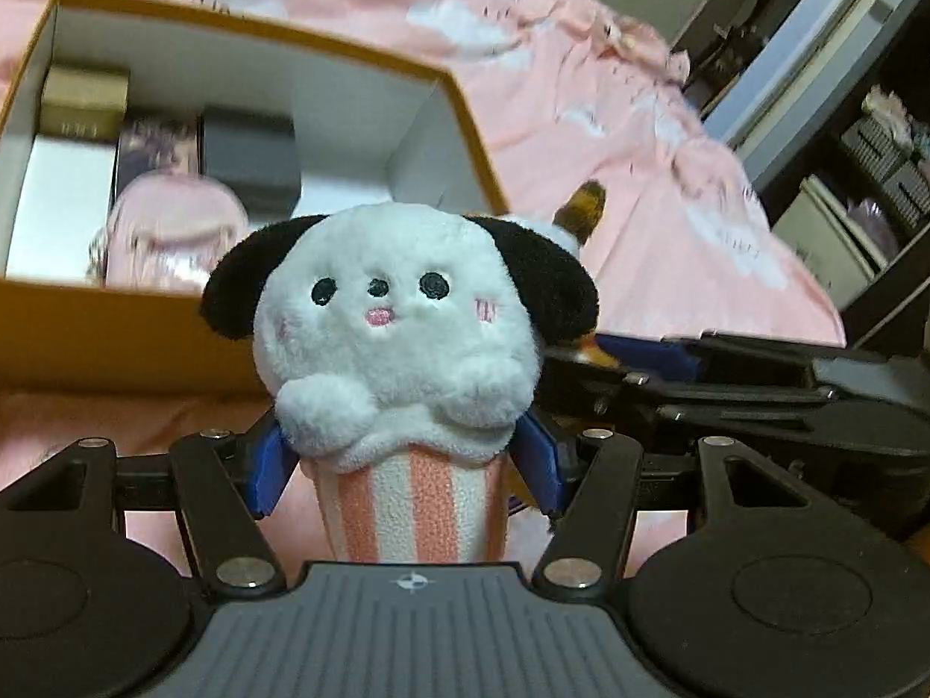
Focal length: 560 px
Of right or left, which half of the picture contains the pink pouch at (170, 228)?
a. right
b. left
b. left

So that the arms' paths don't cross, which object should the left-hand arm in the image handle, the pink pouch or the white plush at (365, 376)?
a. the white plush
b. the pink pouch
b. the pink pouch

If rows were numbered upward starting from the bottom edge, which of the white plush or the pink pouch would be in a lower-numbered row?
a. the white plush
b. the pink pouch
a. the white plush

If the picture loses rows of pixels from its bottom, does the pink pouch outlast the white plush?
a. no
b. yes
b. yes

